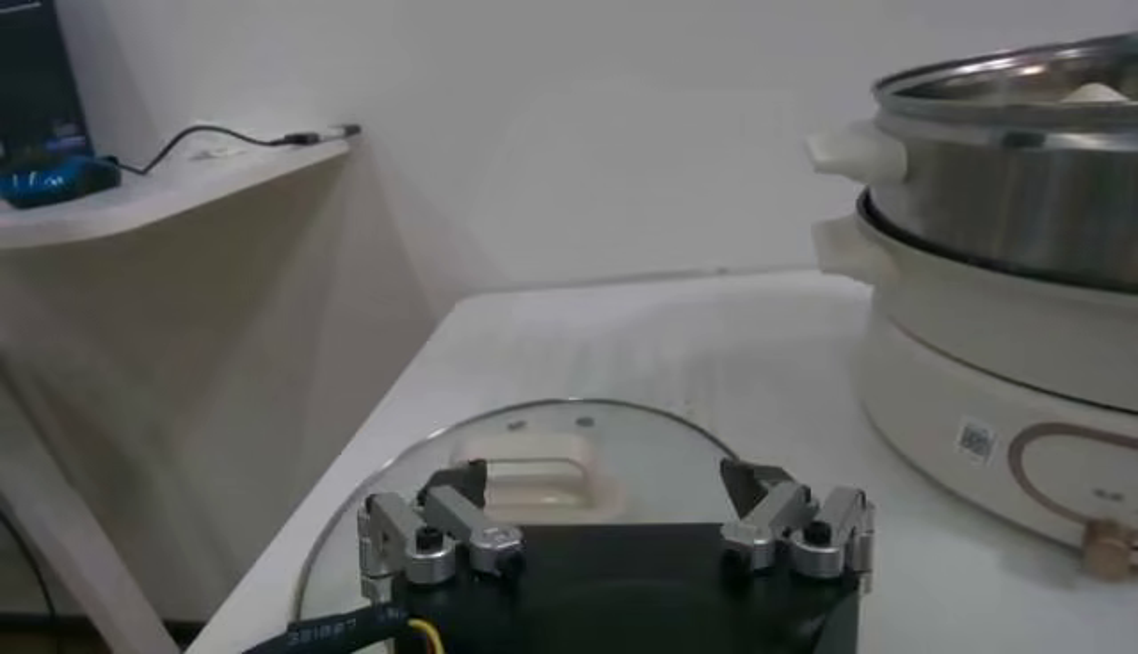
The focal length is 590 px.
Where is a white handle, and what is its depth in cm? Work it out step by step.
Position in the image: (850, 258)
Edges: (819, 261), (881, 246)
Size in pixels = √((881 − 819)² + (261 − 246)²) = 64 px
Real size ≈ 3.7 cm
Distance from the camera = focal length × real size ÷ size in pixels = 590 × 3.7 ÷ 64 = 34.1 cm
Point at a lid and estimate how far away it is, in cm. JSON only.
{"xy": [594, 462], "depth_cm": 32.9}
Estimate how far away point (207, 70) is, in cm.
67.8
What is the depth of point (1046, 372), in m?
0.26
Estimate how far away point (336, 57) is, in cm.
65.4
